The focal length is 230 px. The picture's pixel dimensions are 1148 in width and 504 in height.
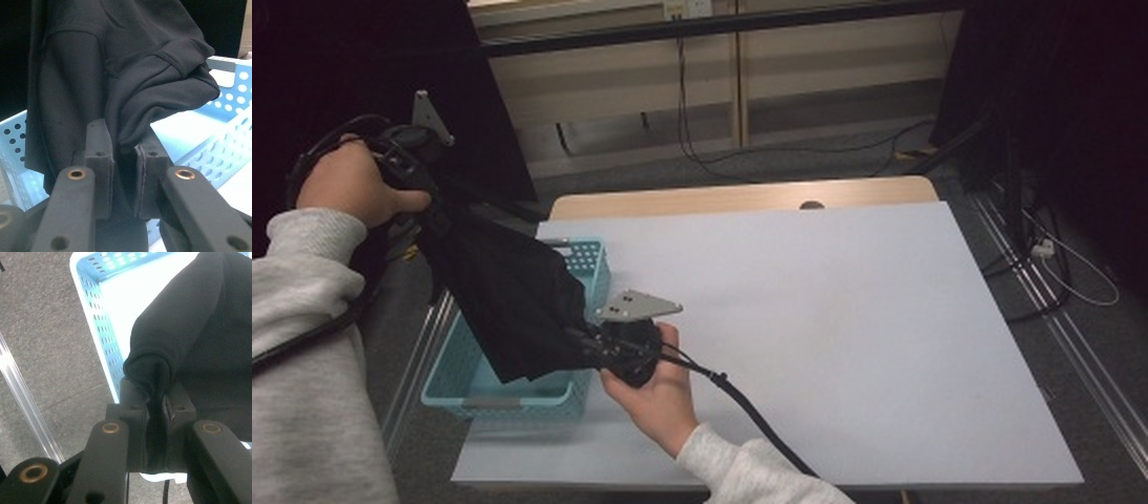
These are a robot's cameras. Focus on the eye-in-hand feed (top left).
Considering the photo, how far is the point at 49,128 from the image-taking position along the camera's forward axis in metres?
0.124

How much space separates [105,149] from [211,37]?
1131mm

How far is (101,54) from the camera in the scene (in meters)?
0.124

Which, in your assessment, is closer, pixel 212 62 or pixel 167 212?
pixel 167 212

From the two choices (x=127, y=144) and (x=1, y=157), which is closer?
(x=127, y=144)

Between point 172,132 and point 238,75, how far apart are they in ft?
0.346

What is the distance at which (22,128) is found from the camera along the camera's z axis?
297mm

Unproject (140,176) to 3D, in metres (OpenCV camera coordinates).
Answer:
(0.005, 0.018, 0.082)

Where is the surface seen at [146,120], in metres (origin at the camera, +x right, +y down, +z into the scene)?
(0.008, -0.002, 0.097)

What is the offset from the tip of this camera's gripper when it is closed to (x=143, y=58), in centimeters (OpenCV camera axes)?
(1.4, -4.1, 0.5)

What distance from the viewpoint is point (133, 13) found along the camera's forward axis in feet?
0.415

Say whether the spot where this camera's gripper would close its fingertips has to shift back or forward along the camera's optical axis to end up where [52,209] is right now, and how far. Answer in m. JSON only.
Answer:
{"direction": "back", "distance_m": 0.058}

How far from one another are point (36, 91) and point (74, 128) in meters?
0.039

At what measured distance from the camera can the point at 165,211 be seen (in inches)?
2.88

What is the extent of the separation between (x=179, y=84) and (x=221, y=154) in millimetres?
125

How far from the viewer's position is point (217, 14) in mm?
1030

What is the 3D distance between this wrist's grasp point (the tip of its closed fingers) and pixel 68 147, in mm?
26

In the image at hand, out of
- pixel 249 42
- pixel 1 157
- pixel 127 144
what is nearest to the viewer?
pixel 127 144

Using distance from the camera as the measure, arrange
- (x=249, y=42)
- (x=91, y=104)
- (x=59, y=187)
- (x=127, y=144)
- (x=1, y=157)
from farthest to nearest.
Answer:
(x=249, y=42) > (x=1, y=157) > (x=91, y=104) > (x=127, y=144) > (x=59, y=187)

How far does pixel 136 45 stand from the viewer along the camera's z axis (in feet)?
0.405

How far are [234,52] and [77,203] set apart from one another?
132.0 centimetres

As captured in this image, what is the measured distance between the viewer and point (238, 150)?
0.755ft

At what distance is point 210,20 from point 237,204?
98.5 cm

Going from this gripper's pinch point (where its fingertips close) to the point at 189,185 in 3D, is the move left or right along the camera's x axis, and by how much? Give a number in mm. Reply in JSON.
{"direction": "right", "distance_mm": 24}

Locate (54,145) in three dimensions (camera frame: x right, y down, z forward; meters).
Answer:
(-0.039, 0.011, 0.121)

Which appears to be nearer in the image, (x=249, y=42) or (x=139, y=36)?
(x=139, y=36)

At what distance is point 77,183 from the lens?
0.066 metres
